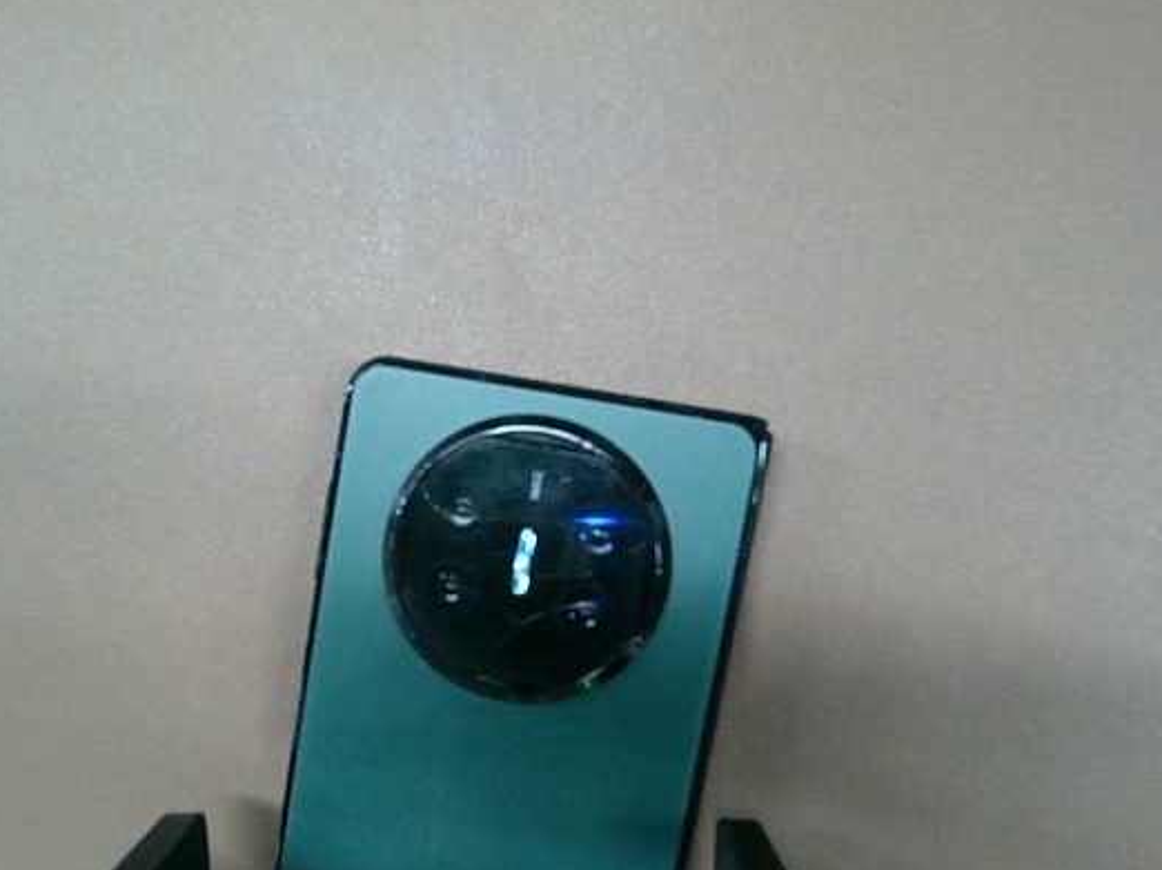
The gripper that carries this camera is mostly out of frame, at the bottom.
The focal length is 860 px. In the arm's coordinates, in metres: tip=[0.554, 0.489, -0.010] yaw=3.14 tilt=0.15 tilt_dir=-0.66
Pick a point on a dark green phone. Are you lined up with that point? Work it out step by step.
Dark green phone: at (515, 726)
Spot straight below the gripper: (469, 839)
Offset right in the picture ≈ 0.011 m
Offset up in the picture ≈ 0.025 m
Picture right, in the arm's axes = (cos(yaw), sin(yaw)) = (cos(3.14), sin(3.14)) = (-1.000, 0.002)
Picture up, in the arm's axes = (-sin(yaw), cos(yaw)) = (-0.002, -1.000)
Move = offset right × picture right + offset up × picture up = 0.011 × (-1.000, 0.002) + 0.025 × (-0.002, -1.000) = (-0.011, -0.025) m
Goal = tip + move = (0.554, 0.489) + (-0.011, -0.025) = (0.543, 0.464) m
Length of the move = √((-0.011)² + (-0.025)²) = 0.027 m
Lined up (within 0.02 m)? 0.027 ≥ 0.02, so no
